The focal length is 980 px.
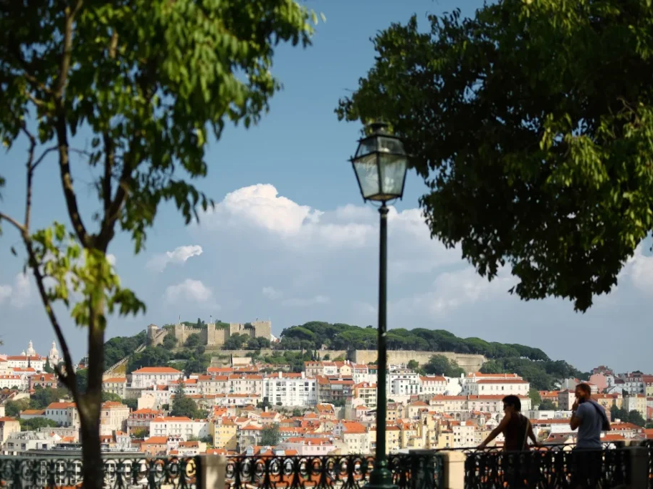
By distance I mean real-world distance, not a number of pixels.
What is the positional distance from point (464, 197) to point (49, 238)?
25.2ft

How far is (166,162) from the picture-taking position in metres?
6.37

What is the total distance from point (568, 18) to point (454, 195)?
8.71 feet

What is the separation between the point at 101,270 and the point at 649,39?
8.19 m

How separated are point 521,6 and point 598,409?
4.89 m

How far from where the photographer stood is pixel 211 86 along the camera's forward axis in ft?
19.8

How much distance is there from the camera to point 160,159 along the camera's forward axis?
633cm

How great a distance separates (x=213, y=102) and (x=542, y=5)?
662 cm

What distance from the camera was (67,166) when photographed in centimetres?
667

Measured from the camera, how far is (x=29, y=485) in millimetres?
9206

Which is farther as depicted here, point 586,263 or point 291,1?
point 586,263

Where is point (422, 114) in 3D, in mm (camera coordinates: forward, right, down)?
(13112, 1282, -1732)

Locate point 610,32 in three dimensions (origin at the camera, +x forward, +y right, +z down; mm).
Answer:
(11397, 3292, -2460)

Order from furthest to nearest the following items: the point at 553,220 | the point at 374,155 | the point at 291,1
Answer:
the point at 553,220 > the point at 374,155 > the point at 291,1

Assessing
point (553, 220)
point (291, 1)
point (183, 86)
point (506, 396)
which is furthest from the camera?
point (553, 220)

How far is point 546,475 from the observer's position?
10.4 metres

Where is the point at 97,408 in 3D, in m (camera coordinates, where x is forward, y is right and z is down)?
(6.57, -1.53, 1.10)

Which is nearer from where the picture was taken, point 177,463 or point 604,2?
point 177,463

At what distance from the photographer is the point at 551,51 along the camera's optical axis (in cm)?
1126

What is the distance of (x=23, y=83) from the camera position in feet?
22.1

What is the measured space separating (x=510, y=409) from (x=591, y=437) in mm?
1243

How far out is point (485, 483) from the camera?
998 cm
